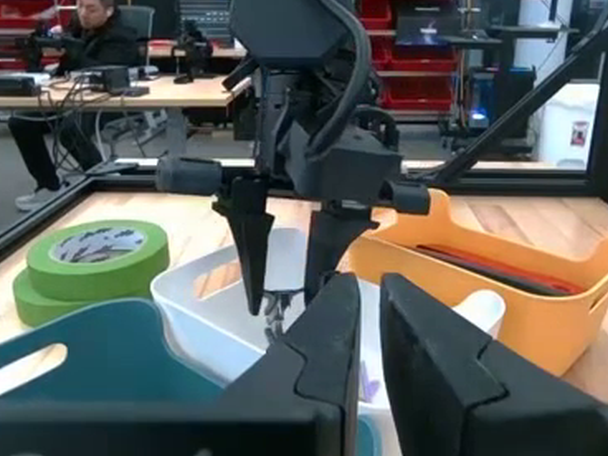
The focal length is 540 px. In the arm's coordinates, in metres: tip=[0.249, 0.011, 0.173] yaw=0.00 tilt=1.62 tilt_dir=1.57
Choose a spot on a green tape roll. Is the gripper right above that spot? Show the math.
Green tape roll: at (96, 261)
Spot straight below the gripper: below the picture
Gap right in the picture ~ -0.201 m
Gap up in the picture ~ 0.315 m
Picture right, in the arm's axes = (cos(yaw), sin(yaw)) = (cos(0.00), sin(0.00)) = (1.000, 0.000)
Picture up, in the arm's axes = (-sin(yaw), cos(yaw)) = (0.000, 1.000)
Move = gap right * picture right + gap up * picture up = -0.201 * (1.000, 0.000) + 0.315 * (0.000, 1.000) = (-0.201, 0.315) m
Goal = tip + move = (0.249, 0.011) + (-0.201, 0.315) = (0.048, 0.326) m
Distance to move = sqrt((-0.201)**2 + 0.315**2) = 0.374 m
Lined up (within 0.02 m)? 0.374 >= 0.02, so no
